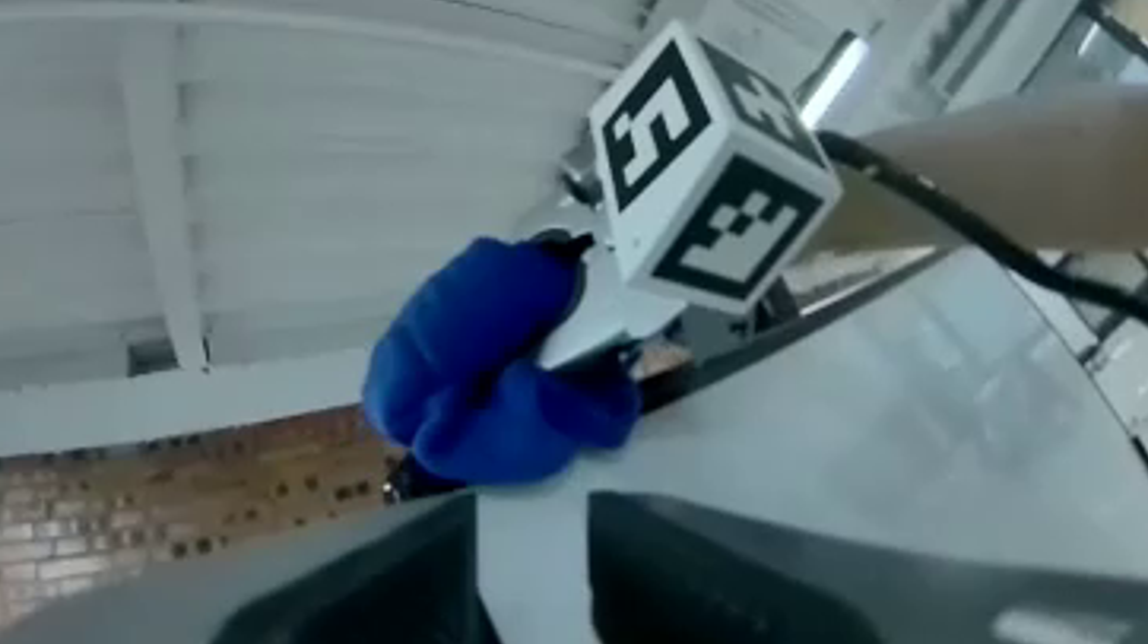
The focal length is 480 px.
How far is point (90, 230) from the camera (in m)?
1.20
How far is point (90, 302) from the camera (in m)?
1.36
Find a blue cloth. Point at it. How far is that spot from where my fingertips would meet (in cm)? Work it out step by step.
Where the fingertips would meet: pixel (548, 494), depth ≈ 11.0 cm
Blue cloth: pixel (451, 385), depth ≈ 21.3 cm
Ahead = object depth - fingertip depth = 21.3 - 11.0 = 10.3 cm
Right of the fingertips ≈ -3.7 cm
Down from the fingertips ≈ -0.3 cm
Total distance = √(ahead² + right² + down²) = √(10.3² + (-3.7)² + (-0.3)²) = 10.9 cm
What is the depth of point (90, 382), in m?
1.35
